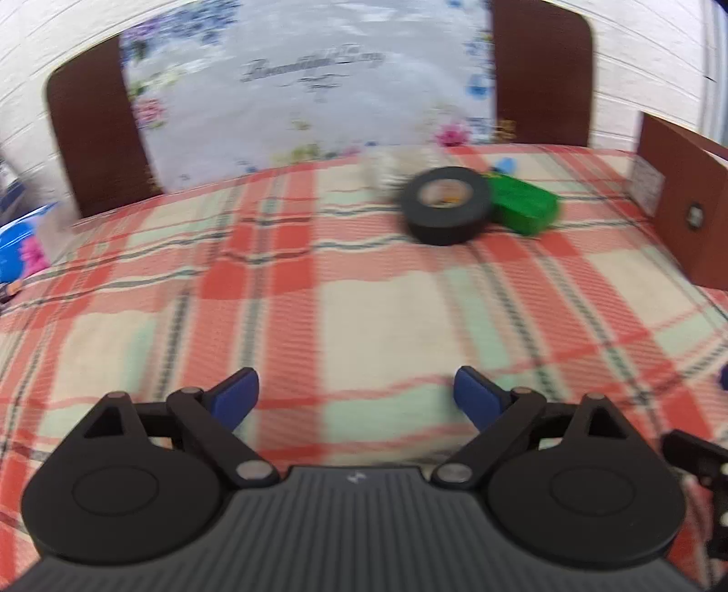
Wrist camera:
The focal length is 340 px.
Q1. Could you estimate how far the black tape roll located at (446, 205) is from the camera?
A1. Measured from the camera, the black tape roll located at (446, 205) is 8.7 inches away.

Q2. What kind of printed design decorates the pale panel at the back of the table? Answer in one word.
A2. Floral

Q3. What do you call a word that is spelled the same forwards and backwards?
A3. A palindrome

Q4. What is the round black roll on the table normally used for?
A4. Sticking or wrapping things

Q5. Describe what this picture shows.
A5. A robot gripper reaches over a table covered with a checked cloth, with a black roll of tape and a small green object near the far side and a white brick wall behind.

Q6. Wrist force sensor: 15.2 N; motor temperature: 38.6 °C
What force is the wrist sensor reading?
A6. The wrist force sensor reads 15.2 N.

